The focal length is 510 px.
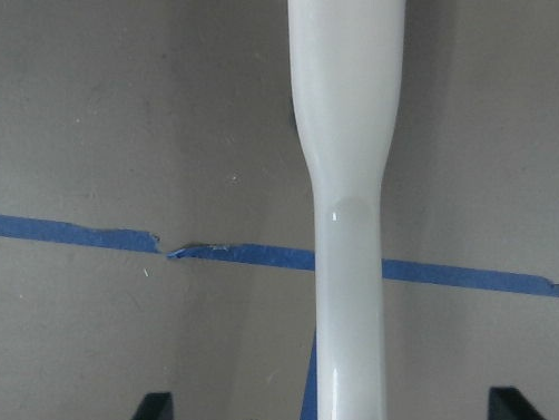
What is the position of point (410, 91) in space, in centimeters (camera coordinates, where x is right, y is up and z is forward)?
(5.7, 5.2, 22.4)

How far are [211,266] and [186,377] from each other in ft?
0.195

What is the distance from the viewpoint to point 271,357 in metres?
0.254

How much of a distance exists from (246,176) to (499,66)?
0.397 ft

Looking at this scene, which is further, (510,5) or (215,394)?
(215,394)

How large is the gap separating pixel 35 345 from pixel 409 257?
18.4 centimetres

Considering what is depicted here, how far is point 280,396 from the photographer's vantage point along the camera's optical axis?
260mm

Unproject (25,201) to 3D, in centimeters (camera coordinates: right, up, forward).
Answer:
(-11.3, 0.4, 23.1)

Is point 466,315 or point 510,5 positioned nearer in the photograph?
point 510,5

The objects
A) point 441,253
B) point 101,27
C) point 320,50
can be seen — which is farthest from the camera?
point 441,253

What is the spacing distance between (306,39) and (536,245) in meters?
0.156

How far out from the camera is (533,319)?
25.4 cm

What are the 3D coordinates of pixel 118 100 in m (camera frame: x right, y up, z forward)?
(-0.069, 0.047, 0.222)

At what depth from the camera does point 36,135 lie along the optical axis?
0.224 metres

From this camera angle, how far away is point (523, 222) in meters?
0.241

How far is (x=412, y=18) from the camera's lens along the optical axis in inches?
8.52

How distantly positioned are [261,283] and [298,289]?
0.018 metres

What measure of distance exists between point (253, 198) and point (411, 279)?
86 mm

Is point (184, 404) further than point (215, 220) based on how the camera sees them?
Yes

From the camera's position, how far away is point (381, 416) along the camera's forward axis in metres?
0.178

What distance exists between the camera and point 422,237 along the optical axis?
242 mm

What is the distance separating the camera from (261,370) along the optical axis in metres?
0.256

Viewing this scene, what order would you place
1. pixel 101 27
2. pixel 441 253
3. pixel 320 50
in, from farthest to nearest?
pixel 441 253, pixel 101 27, pixel 320 50
